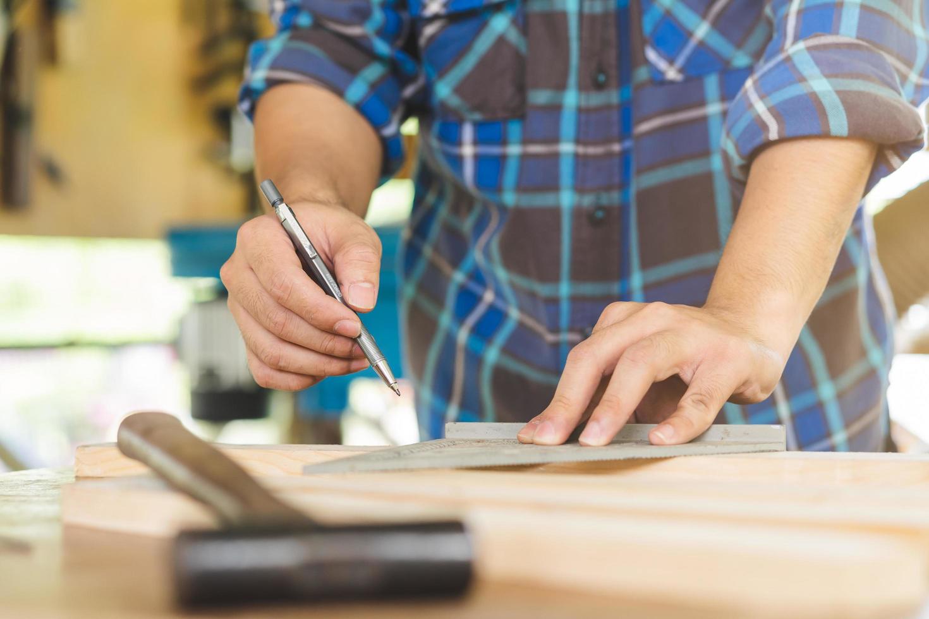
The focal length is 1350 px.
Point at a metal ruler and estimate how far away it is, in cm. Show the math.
Location: (516, 452)
Edge pixels: (304, 470), (783, 437)
Size in pixels = sqrt((783 - 304)**2 + (470 - 437)**2) = 480 px
True size ~ 25.0 cm
Distance = focal length * true size / size in pixels = 1350 * 25.0 / 480 = 70.3 cm
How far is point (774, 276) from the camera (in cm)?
82.2
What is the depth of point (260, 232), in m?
0.865
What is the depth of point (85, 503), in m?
0.613
